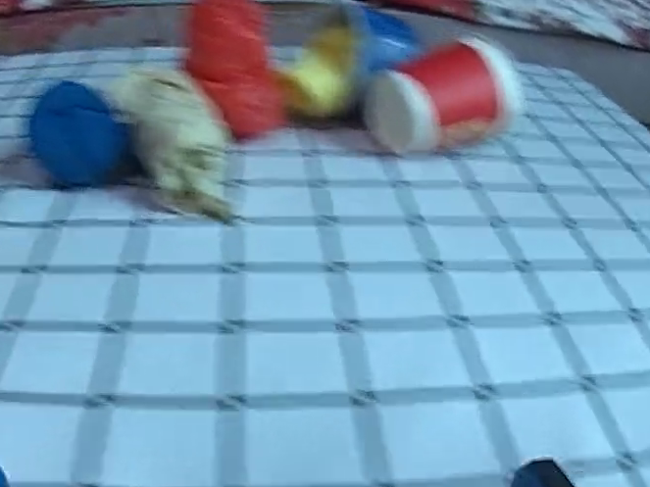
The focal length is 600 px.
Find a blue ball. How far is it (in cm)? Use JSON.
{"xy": [75, 136], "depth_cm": 29.6}
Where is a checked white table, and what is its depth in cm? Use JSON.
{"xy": [272, 362], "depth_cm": 21.7}
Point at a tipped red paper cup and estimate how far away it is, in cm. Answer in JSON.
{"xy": [453, 97], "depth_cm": 32.3}
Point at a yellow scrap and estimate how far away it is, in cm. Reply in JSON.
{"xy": [321, 77], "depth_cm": 35.6}
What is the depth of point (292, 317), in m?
0.24
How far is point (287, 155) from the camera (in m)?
0.35
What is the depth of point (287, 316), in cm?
23.7
